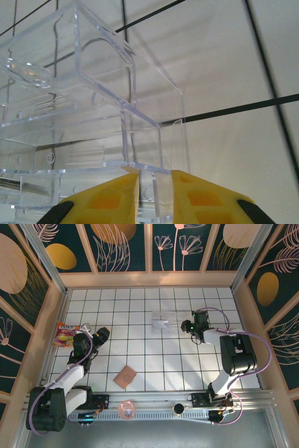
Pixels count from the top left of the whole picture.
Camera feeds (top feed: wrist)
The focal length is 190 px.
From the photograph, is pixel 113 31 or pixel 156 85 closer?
pixel 156 85

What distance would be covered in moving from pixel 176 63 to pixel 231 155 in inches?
3.03

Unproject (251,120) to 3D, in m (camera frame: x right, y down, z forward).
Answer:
(0.063, 0.004, 0.113)

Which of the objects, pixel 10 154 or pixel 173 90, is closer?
pixel 173 90

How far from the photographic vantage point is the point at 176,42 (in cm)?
14.6

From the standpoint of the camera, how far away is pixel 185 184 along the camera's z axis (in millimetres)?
74

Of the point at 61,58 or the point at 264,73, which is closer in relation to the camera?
the point at 264,73

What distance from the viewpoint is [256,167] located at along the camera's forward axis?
0.352 feet

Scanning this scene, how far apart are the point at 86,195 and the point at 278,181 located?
0.331 ft

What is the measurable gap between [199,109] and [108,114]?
3.17 inches

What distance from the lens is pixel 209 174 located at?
0.118 meters

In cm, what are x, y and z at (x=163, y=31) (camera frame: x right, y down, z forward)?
(1.2, -6.9, 15.4)

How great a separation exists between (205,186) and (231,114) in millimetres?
63

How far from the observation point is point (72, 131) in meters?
0.181

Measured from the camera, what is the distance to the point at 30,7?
269 millimetres

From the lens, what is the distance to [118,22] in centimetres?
18.0

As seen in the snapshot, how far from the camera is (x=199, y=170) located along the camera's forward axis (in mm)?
122

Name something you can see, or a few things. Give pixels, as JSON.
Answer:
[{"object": "clear plastic tray", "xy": [93, 112]}]
